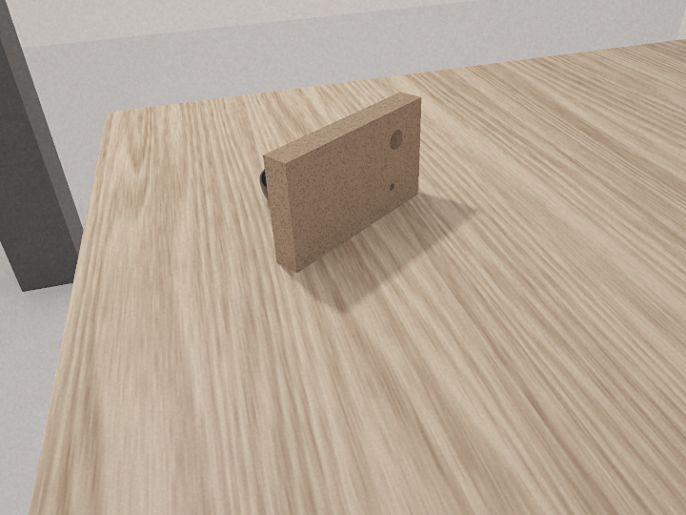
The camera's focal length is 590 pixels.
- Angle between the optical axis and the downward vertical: 56 degrees
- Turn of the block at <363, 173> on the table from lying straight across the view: 48 degrees
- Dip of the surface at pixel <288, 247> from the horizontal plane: 90 degrees
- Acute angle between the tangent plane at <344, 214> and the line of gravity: 0 degrees
